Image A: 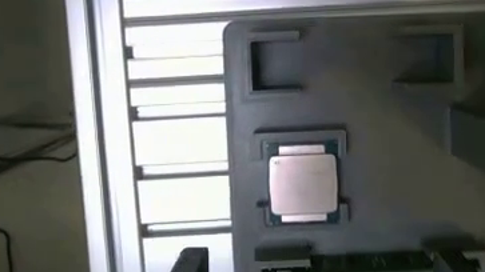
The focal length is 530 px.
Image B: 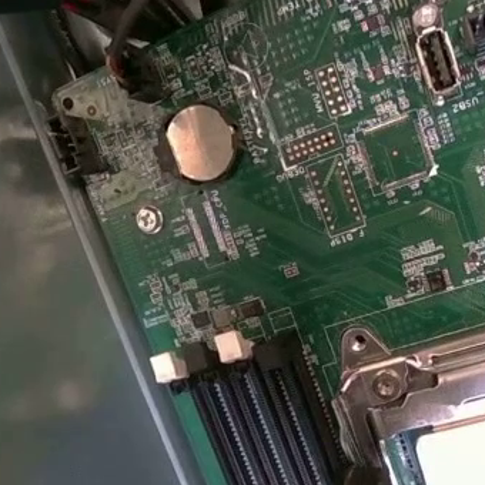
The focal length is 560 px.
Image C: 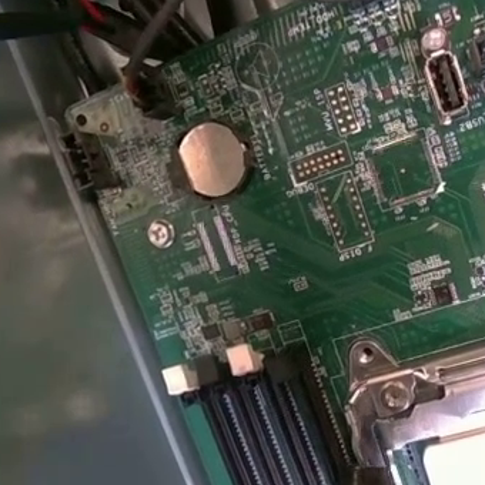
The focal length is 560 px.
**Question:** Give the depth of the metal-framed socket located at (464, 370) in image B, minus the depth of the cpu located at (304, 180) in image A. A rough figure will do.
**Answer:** -0.17 metres

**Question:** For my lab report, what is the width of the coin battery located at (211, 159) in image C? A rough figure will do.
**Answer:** 0.02 metres

